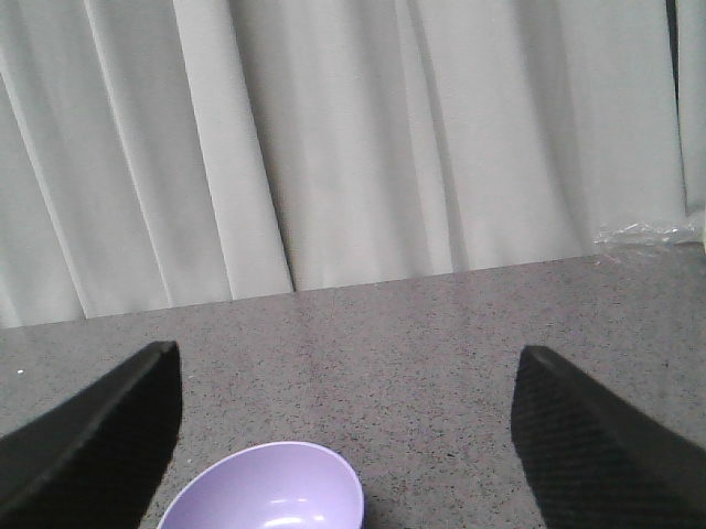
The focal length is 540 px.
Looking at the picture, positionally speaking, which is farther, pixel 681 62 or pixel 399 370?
pixel 681 62

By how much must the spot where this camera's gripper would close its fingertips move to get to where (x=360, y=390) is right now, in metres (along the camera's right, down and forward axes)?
(0.008, 0.115, 0.428)

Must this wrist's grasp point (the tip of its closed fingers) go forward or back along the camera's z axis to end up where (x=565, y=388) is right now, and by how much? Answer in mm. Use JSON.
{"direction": "back", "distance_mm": 23}

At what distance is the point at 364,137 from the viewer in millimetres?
735

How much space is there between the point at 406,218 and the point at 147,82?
392mm

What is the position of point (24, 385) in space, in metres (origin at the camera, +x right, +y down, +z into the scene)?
(-0.400, 0.169, 0.670)

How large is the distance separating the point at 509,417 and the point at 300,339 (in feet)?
0.91

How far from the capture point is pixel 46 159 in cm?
74.3

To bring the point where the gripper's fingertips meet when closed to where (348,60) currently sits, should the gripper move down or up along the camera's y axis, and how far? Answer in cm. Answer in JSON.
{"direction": "up", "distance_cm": 27.2}

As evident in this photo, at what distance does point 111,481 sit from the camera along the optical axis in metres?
0.09

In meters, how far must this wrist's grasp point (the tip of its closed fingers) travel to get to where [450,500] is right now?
0.33

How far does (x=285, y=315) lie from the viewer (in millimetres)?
735

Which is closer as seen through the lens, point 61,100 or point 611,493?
point 611,493

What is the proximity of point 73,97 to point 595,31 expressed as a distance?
0.69m

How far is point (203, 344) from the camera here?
27.32 inches

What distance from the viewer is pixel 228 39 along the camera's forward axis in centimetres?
68.7

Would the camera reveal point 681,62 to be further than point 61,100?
No

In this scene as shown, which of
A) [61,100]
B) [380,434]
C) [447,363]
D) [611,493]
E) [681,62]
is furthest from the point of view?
[61,100]

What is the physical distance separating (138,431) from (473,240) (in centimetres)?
72.1

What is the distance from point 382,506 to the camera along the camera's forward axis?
40.9cm

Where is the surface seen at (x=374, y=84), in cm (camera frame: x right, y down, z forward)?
(2.9, -21.4, 71.7)

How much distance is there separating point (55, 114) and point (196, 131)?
18.7cm

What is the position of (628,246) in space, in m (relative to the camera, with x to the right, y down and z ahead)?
(0.381, -0.001, 0.758)

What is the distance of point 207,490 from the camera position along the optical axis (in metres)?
0.39

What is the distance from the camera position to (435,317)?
2.176 ft

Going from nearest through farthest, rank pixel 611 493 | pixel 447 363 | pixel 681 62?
pixel 611 493
pixel 447 363
pixel 681 62

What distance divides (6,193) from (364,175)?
1.666 ft
